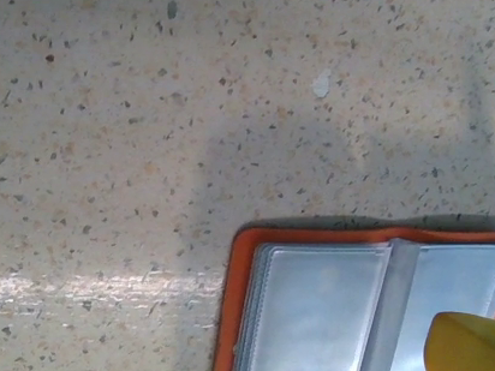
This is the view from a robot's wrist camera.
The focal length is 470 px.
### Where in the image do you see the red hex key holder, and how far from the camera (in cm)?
not found

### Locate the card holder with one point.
[361, 337]

